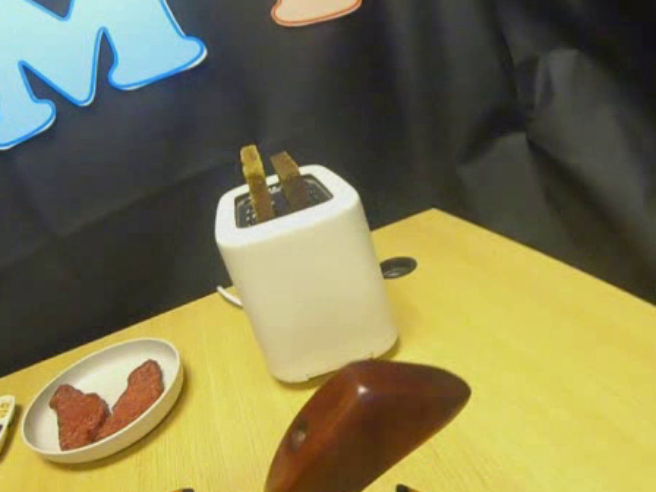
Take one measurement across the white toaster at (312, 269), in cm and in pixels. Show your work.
Physical size ~ 11.9 cm
Opposite edges: (238, 294), (374, 249)
Size in pixels = sqrt((374 - 238)**2 + (294 - 249)**2) = 143 px
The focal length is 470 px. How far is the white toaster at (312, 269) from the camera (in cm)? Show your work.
Depth = focal length * physical size / size in pixels = 470 * 11.9 / 143 = 39.1 cm
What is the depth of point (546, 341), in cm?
36.7
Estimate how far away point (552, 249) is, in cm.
81.7
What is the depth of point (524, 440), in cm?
28.3
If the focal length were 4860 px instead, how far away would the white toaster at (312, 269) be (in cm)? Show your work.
Depth = focal length * physical size / size in pixels = 4860 * 11.9 / 143 = 404.4 cm
